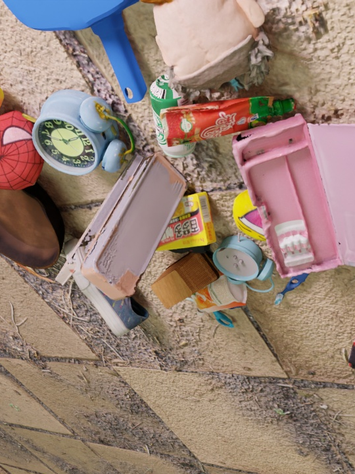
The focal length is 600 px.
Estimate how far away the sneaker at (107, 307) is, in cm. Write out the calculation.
Edges: (64, 245), (141, 323)
Physical span across the view ~ 20.6 cm
Span in the image = sqrt((141 - 64)**2 + (323 - 245)**2) = 110 px
Depth = focal length * physical span / span in the image = 600 * 20.6 / 110 = 112.4 cm
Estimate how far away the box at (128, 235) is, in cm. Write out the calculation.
Edges: (161, 154), (95, 287)
Physical span across the view ~ 20.1 cm
Span in the image = sqrt((161 - 95)**2 + (287 - 154)**2) = 148 px
Depth = focal length * physical span / span in the image = 600 * 20.1 / 148 = 81.5 cm
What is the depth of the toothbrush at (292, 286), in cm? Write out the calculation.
Edges: (274, 303), (307, 273)
Physical span across the view ~ 7.0 cm
Span in the image = sqrt((307 - 274)**2 + (303 - 273)**2) = 45 px
Depth = focal length * physical span / span in the image = 600 * 7.0 / 45 = 93.3 cm
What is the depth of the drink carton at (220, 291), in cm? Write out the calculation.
Edges: (186, 299), (246, 286)
Physical span across the view ~ 10.4 cm
Span in the image = sqrt((246 - 186)**2 + (299 - 286)**2) = 61 px
Depth = focal length * physical span / span in the image = 600 * 10.4 / 61 = 102.3 cm
